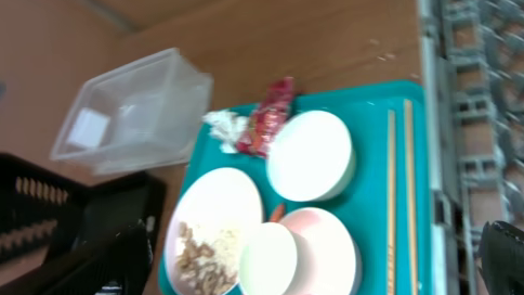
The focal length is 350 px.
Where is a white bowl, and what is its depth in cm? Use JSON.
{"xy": [312, 159], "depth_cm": 46.7}
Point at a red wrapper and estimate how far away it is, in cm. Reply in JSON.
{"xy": [271, 113], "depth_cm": 54.3}
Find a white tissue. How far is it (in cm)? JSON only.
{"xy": [227, 123], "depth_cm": 56.1}
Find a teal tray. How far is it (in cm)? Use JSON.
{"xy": [363, 104], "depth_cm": 49.0}
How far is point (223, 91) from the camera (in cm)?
67.4
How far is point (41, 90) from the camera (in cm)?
86.3
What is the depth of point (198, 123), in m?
0.659
